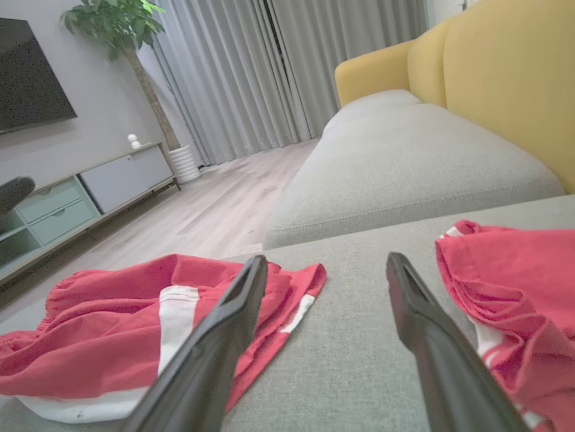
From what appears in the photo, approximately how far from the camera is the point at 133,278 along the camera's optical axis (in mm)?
316

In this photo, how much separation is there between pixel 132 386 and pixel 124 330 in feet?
0.151

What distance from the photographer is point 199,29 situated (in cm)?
347.4

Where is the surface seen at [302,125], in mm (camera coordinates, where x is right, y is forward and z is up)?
(184, 3614, 1068)

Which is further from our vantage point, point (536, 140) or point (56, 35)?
point (56, 35)

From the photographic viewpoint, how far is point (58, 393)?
24.1 cm

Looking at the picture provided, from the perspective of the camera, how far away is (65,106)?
2.472m

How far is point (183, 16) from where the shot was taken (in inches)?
136.44

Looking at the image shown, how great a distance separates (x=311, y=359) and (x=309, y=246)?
0.653ft

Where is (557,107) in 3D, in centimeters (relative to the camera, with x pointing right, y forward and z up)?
(46.0, 45.7, 18.9)

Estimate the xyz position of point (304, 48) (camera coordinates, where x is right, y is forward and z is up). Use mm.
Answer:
(192, 3290, 1783)

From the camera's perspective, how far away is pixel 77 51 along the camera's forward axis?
2758 mm

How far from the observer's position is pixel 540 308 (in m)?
0.146

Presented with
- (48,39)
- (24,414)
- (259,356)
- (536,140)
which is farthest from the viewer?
(48,39)

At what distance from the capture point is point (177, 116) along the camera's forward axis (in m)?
3.848

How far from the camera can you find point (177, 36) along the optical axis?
140.29 inches

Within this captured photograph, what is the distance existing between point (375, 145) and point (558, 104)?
1.274 feet

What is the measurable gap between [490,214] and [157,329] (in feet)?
1.178

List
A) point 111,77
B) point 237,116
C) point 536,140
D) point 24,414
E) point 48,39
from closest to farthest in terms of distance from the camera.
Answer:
point 24,414
point 536,140
point 48,39
point 111,77
point 237,116

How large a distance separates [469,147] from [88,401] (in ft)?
2.273

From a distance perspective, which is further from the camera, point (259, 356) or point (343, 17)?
point (343, 17)

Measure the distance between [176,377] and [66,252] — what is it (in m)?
2.748

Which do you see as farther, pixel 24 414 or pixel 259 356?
pixel 24 414
